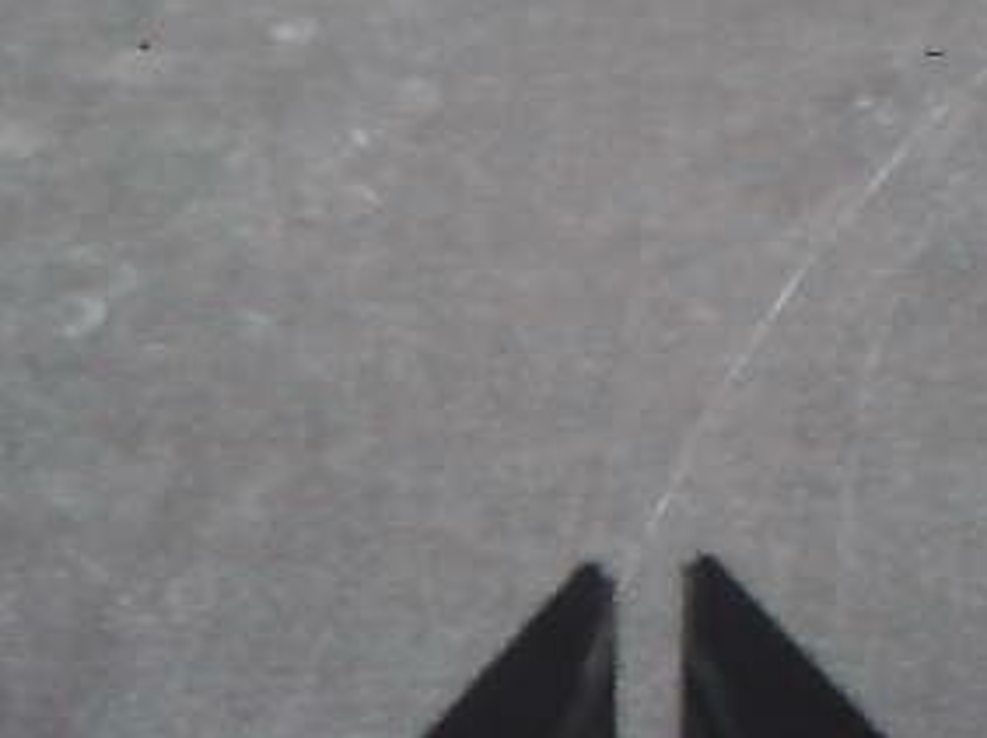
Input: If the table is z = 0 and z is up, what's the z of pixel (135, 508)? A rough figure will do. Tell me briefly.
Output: Measured up from the table, pixel (135, 508) is at 0 millimetres.
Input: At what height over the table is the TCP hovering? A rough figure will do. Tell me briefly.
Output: The tool tip's height over the table is 117 millimetres.
